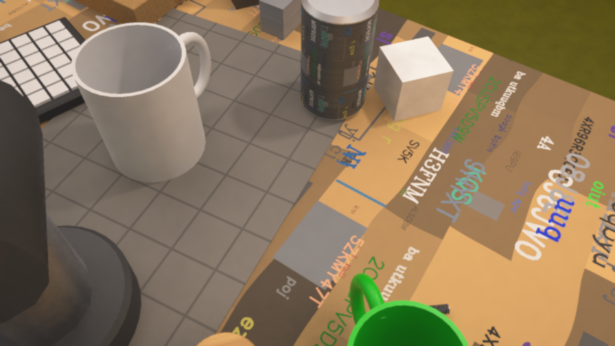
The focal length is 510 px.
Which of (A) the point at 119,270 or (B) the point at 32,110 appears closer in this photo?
(B) the point at 32,110

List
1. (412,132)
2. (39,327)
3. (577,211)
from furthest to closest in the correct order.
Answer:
(412,132), (577,211), (39,327)

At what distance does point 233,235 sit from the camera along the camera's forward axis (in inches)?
16.77

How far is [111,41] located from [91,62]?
2.4 cm

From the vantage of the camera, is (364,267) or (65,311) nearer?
(65,311)

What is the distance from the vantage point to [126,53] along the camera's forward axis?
44.2cm

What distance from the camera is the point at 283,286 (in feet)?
1.315

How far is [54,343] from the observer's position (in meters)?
0.335

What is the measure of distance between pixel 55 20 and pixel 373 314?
49.9 centimetres

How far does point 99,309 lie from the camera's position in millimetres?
350

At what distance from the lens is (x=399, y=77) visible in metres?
0.471

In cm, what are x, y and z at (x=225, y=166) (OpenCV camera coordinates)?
(-7.6, -0.6, 47.0)

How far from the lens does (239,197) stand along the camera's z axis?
17.70 inches

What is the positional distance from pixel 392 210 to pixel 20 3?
51.5 centimetres

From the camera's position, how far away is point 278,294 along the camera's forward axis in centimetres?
39.7

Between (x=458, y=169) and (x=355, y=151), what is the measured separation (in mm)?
97

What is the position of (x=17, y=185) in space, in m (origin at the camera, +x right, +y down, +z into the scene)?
(-0.138, 0.006, 0.241)
